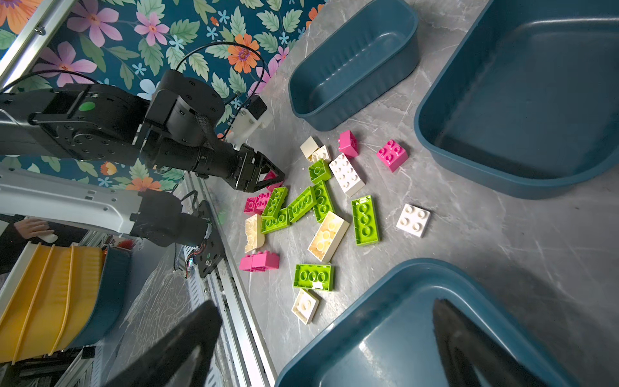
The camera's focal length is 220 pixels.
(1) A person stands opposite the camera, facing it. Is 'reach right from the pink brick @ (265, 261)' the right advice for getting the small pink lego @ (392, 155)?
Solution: No.
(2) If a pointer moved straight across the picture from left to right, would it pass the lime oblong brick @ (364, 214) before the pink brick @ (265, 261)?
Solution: No.
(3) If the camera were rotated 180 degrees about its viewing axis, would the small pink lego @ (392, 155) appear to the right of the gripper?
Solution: No.
